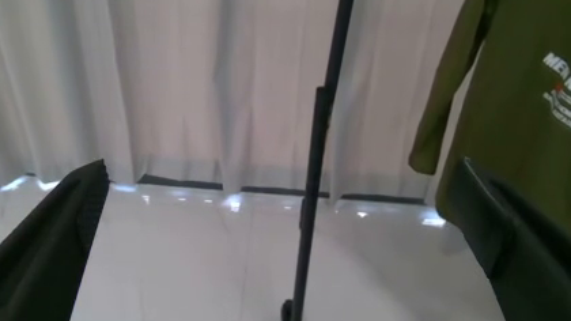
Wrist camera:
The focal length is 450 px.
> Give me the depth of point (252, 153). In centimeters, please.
171 centimeters.
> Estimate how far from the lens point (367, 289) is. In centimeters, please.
138 centimeters.
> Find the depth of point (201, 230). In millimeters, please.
1522 millimeters.
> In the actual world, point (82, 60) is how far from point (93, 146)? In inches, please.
13 inches.
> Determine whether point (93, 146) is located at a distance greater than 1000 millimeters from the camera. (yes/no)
Yes.
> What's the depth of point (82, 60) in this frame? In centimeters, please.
145 centimeters.
